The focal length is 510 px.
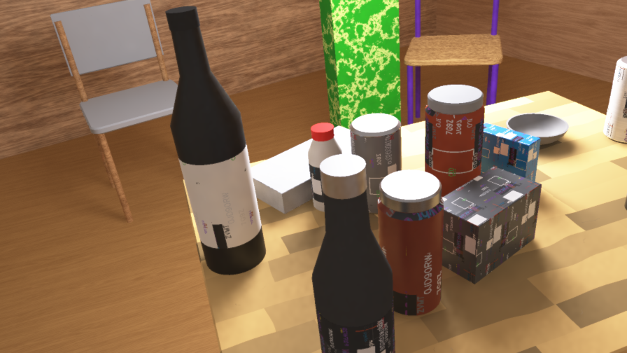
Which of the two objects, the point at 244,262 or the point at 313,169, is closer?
the point at 244,262

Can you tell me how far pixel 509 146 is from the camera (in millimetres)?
685

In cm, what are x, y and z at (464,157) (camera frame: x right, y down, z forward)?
(19.0, -2.3, 63.6)

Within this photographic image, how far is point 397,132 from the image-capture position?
63.2 centimetres

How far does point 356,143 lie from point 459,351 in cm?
27.7

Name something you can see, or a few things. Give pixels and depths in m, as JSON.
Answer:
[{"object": "box", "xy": [488, 222], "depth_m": 0.520}, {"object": "jar", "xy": [454, 135], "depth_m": 0.622}, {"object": "bottle", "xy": [351, 267], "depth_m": 0.347}]

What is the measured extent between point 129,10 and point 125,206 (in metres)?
0.88

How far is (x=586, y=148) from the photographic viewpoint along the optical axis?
2.554ft

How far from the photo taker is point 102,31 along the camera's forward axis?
2.25m

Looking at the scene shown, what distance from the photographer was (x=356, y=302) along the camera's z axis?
0.35m

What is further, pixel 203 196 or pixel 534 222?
pixel 534 222

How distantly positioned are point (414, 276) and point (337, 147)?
235 millimetres

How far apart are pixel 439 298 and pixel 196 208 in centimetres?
28.0

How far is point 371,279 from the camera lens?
1.153 ft

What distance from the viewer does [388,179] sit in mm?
482

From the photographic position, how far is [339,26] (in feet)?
6.44

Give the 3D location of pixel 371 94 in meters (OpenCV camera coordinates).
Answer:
(0.244, -0.347, 2.138)
